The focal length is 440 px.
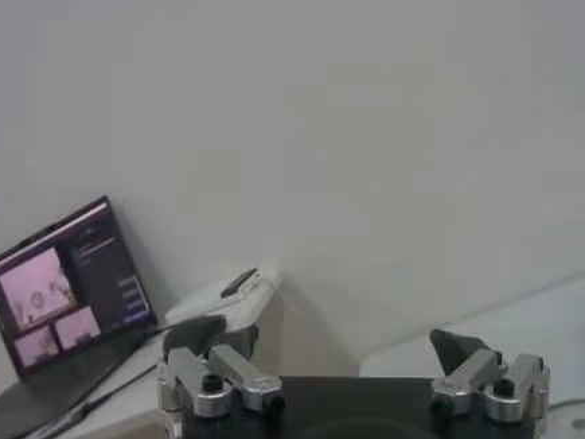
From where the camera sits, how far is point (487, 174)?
2.111 feet

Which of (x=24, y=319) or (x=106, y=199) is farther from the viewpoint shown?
(x=24, y=319)

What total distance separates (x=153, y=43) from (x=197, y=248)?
343mm

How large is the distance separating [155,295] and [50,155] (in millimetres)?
312

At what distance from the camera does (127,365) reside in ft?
2.170

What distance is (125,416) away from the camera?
479mm

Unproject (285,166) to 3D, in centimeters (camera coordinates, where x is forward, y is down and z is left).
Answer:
(72.3, -8.6, 0.9)

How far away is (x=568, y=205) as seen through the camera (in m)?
0.623

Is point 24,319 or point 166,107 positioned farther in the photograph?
point 24,319

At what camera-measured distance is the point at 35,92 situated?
2.640 feet

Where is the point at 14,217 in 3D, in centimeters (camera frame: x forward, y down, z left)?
(88.0, -0.3, 52.6)

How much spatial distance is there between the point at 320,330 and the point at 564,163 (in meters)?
0.473

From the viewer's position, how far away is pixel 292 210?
2.423 feet

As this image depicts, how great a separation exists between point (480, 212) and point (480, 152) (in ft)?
0.297

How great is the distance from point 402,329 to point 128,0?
69.4cm

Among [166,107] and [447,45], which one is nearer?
[447,45]

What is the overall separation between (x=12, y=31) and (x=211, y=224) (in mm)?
465

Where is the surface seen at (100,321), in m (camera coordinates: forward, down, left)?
(0.844, 0.188, 0.353)

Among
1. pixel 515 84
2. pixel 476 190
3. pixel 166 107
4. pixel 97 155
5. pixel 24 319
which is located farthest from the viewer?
pixel 24 319

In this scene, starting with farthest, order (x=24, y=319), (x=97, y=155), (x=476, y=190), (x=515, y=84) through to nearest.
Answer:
1. (x=24, y=319)
2. (x=97, y=155)
3. (x=476, y=190)
4. (x=515, y=84)

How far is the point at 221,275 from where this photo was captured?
0.803m

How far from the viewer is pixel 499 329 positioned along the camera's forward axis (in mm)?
626

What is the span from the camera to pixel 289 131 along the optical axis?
707 mm
